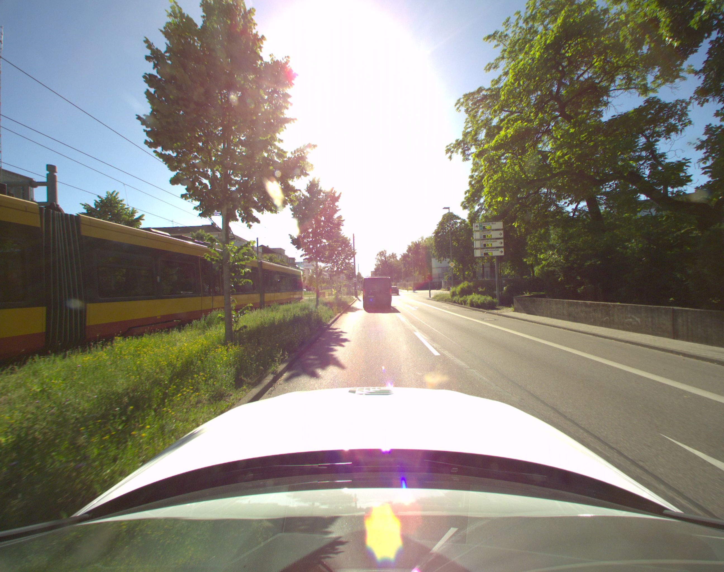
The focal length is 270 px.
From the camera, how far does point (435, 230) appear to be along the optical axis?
1157 inches

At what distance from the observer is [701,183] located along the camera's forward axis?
6865 mm

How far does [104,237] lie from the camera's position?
22.8 ft

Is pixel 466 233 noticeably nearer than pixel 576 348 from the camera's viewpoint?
No

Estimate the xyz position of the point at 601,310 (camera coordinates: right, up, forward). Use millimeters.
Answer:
(7523, -835, 8682)

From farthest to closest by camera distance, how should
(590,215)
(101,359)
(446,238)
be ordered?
(446,238) → (590,215) → (101,359)

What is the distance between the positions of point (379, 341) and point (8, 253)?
25.2 feet

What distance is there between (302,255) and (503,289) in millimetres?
14115

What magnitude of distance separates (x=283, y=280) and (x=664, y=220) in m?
21.9

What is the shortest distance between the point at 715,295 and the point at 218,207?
12.1 m

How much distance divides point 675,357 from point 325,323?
915 cm

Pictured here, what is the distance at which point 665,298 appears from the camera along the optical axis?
35.1ft

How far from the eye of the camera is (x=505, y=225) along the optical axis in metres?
19.5

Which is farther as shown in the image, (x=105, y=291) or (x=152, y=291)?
(x=152, y=291)

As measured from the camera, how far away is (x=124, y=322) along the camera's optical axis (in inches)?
291

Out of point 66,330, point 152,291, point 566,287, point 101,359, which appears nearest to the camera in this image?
point 101,359

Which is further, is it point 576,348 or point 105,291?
point 105,291

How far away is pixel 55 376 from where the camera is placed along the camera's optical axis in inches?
171

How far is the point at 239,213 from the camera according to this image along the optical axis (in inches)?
237

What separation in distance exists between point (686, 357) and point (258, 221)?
9.36 meters

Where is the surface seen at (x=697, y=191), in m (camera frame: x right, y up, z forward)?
(8.49, 2.36, 6.97)

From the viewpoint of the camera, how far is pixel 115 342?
677cm

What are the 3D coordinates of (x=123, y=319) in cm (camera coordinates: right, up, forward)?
(-658, -94, 731)
